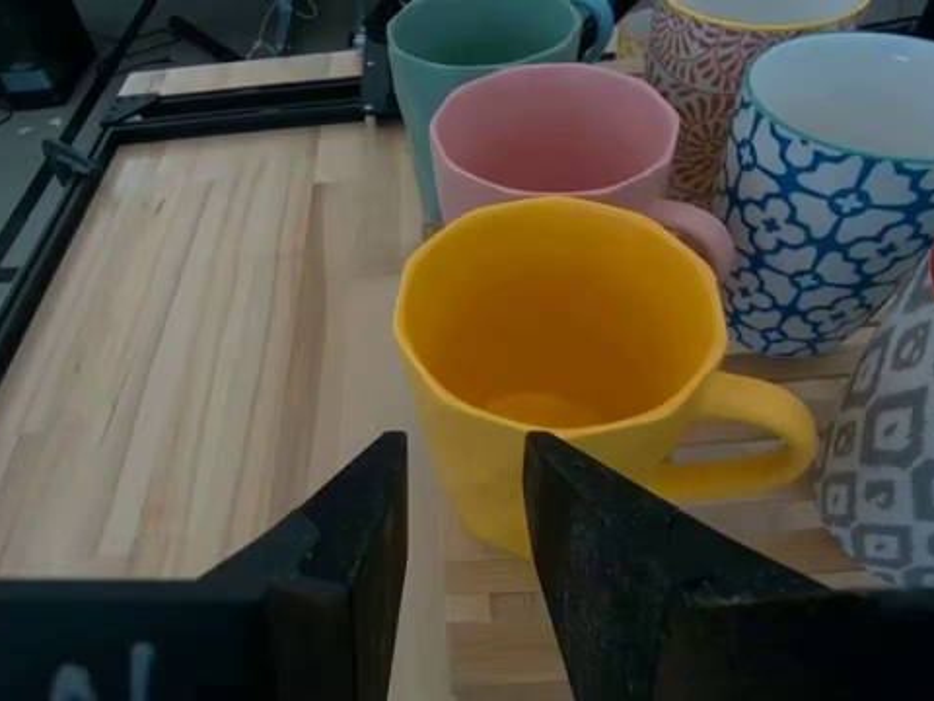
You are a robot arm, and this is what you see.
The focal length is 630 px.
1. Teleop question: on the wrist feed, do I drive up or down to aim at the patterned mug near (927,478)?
Down
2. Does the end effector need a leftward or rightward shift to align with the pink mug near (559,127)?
Right
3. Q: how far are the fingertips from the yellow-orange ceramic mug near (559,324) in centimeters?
About 12.5 centimeters
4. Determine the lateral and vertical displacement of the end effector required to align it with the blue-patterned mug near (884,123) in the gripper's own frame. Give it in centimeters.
Right by 15.7 centimeters; up by 5.8 centimeters
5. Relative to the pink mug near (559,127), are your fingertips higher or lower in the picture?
Lower
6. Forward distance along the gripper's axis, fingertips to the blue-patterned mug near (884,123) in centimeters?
About 14.5 centimeters
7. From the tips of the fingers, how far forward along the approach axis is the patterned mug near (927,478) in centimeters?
About 5.0 centimeters
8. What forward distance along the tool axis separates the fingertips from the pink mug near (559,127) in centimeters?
About 17.9 centimeters
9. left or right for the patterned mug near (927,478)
Right
